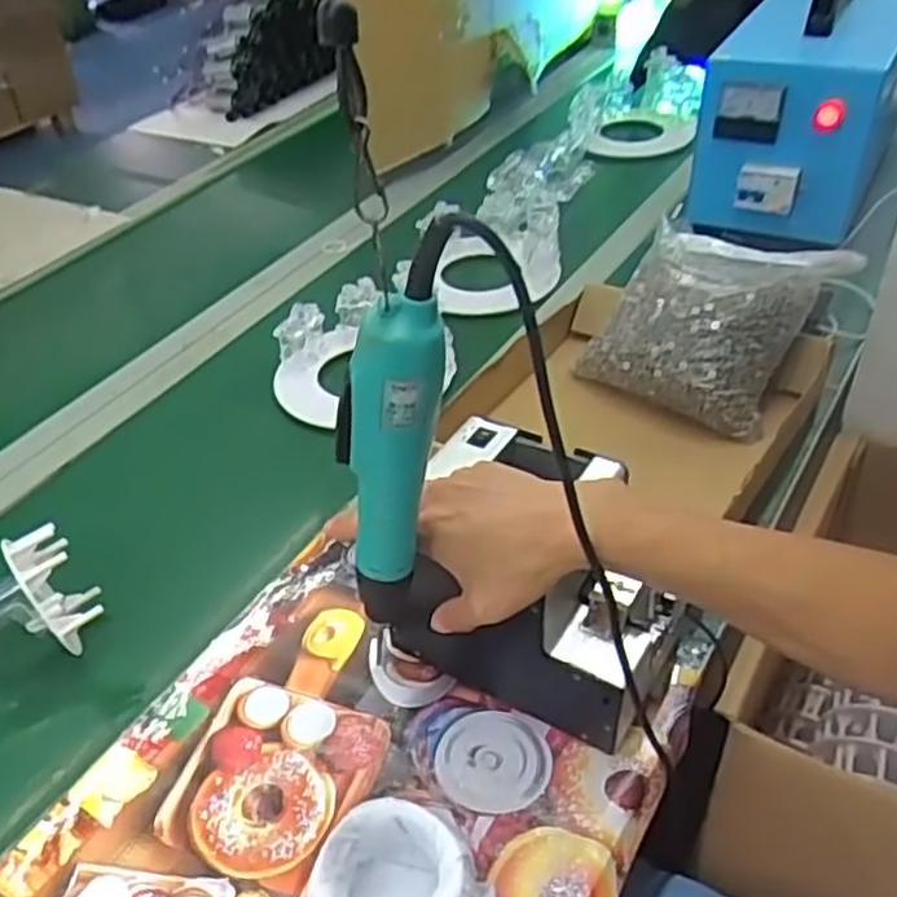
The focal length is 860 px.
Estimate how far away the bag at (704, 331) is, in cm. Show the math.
Endpoints: (853, 250), (738, 441)
Physical span ≈ 22.6 cm
Span in pixels = √((853 − 738)² + (441 − 250)²) = 223 px
Depth = focal length × physical span / span in pixels = 860 × 22.6 / 223 = 87.2 cm
